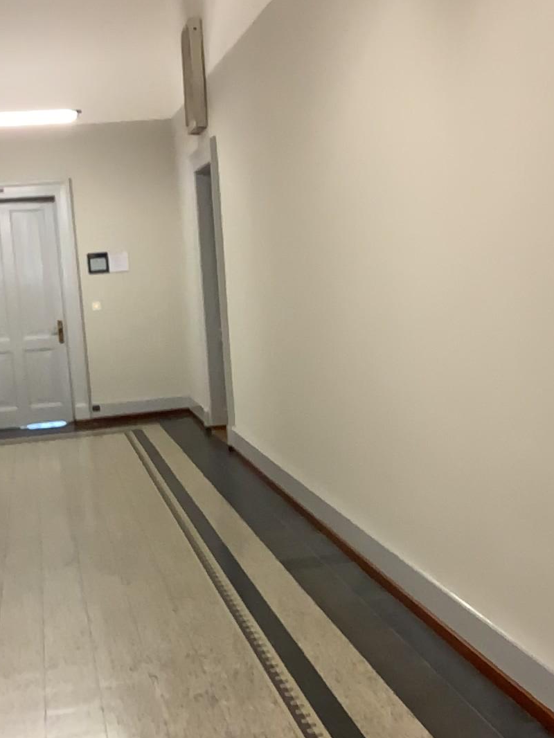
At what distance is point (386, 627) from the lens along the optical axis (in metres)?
4.60

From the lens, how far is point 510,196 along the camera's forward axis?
356 cm

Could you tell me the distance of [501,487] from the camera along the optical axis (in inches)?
150

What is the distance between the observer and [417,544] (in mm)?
4722

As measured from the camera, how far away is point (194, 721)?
3.70 m

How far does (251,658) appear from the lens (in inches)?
167

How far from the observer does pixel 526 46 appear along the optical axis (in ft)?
11.0

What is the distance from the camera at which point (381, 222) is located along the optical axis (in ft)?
16.0

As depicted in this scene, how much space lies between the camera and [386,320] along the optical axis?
16.1 ft
